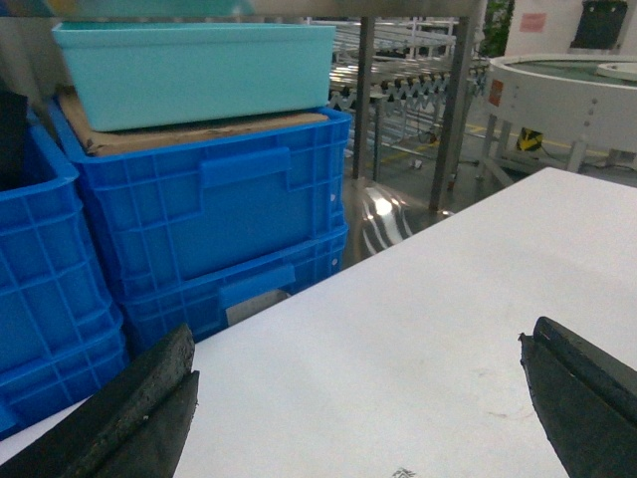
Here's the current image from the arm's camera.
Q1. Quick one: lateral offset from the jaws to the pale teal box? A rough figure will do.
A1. Left by 16 centimeters.

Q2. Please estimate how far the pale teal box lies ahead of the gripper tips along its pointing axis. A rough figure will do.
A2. 41 centimeters.

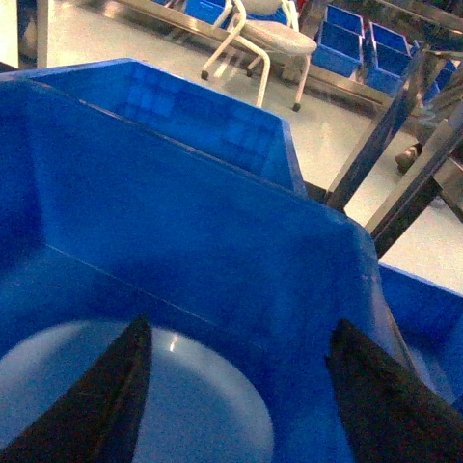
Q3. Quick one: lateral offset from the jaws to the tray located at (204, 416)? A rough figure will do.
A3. Left by 1 centimeter.

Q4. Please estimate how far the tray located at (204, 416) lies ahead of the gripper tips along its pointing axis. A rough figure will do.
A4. 12 centimeters.

